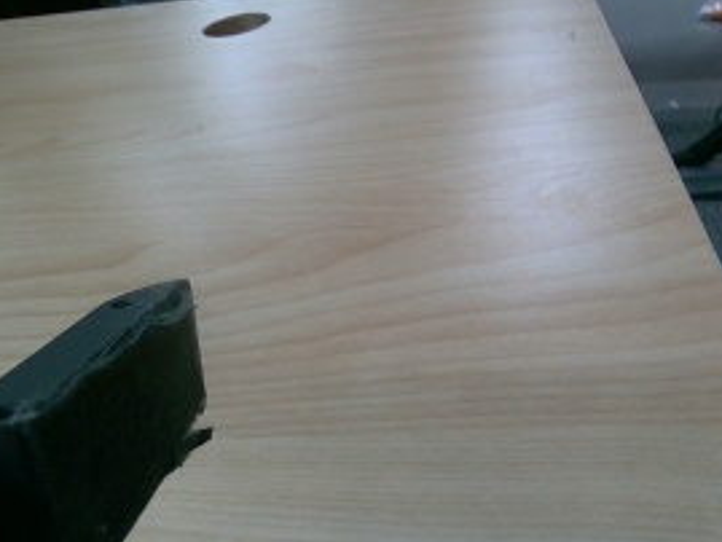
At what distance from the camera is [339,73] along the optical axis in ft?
1.093

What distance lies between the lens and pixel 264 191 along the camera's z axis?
0.817ft

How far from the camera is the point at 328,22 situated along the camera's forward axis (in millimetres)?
407

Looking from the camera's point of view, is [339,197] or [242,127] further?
[242,127]

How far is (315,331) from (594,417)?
8.4cm

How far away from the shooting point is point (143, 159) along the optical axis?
0.960 ft

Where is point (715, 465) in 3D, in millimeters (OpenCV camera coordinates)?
(80, 44, 123)

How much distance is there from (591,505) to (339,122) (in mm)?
214

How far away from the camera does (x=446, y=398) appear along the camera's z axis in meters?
0.152

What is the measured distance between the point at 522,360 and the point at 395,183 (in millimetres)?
104

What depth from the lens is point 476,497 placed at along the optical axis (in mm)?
130

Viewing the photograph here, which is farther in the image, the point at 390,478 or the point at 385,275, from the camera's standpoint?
the point at 385,275

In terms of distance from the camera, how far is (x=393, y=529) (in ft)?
0.423

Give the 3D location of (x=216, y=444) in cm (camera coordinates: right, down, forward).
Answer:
(-3.7, 4.5, 15.7)

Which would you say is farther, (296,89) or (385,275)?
(296,89)

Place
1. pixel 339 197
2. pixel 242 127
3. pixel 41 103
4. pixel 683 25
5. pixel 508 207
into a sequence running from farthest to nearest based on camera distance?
pixel 683 25 → pixel 41 103 → pixel 242 127 → pixel 339 197 → pixel 508 207

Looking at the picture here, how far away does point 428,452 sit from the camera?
0.141 meters

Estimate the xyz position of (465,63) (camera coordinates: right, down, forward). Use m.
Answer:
(0.058, -0.114, 0.315)

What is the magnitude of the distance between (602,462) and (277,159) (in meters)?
0.191

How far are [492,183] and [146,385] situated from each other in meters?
0.173

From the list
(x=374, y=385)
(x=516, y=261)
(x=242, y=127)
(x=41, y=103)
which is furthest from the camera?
(x=41, y=103)

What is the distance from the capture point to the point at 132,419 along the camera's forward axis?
0.074 metres

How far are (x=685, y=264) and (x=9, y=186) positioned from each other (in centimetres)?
29.6
